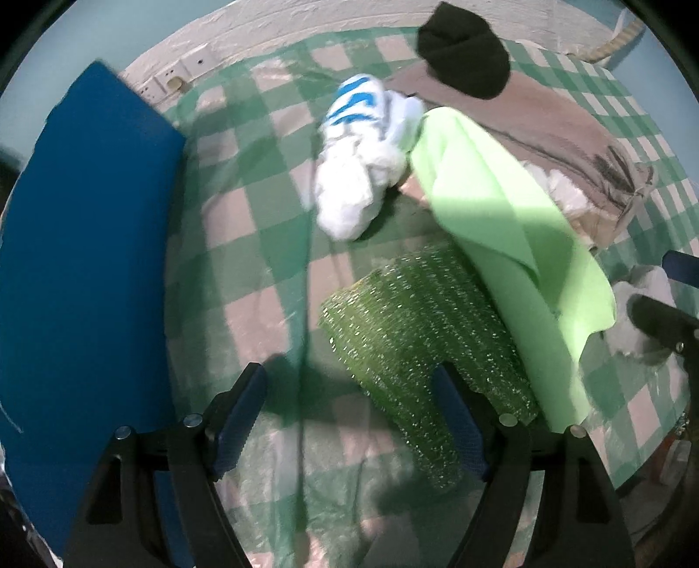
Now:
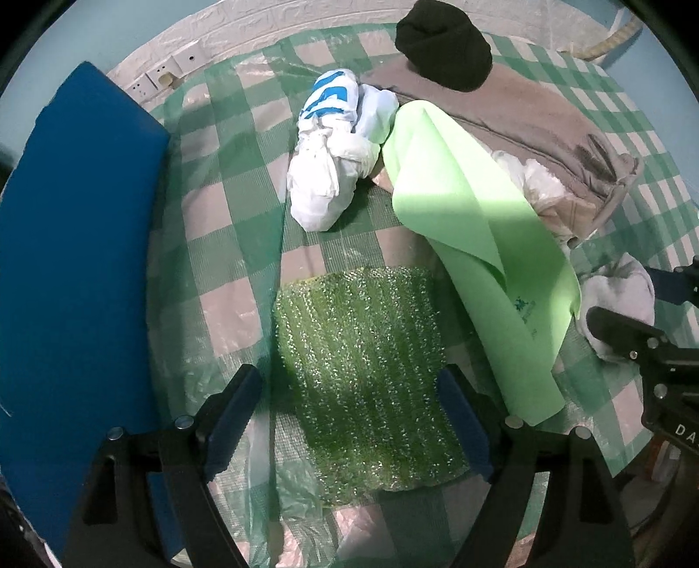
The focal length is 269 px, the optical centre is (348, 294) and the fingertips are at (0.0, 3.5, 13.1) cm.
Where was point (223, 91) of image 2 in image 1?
[238, 94]
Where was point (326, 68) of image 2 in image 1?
[346, 73]
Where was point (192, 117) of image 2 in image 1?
[208, 120]
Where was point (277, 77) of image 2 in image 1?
[295, 81]
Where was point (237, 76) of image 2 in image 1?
[253, 79]
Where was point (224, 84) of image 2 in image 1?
[239, 88]
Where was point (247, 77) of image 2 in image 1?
[263, 81]
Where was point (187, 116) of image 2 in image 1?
[202, 119]
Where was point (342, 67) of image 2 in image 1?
[362, 72]
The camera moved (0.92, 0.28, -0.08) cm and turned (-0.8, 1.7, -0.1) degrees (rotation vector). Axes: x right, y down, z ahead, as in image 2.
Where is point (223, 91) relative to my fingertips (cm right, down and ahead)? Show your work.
Match in image 1: (238, 94)
Lens distortion: too large to triangulate
Estimated depth ≈ 14.1 cm
Right of the camera ≈ -9.4 cm
Down from the camera ≈ -15.2 cm
Offset = (right, down, depth) − fingertips = (-9.4, -15.2, 14.1) − (0.0, 3.5, 13.1) = (-9.4, -18.7, 1.0) cm
Between the fingers? no
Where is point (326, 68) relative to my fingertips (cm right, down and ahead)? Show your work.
Match in image 1: (346, 73)
Lens distortion: too large to triangulate
Estimated depth ≈ 14.1 cm
Right of the camera ≈ -1.5 cm
Down from the camera ≈ -16.3 cm
Offset = (right, down, depth) − fingertips = (-1.5, -16.3, 14.1) − (0.0, 3.5, 13.1) = (-1.5, -19.8, 1.0) cm
Between the fingers? no
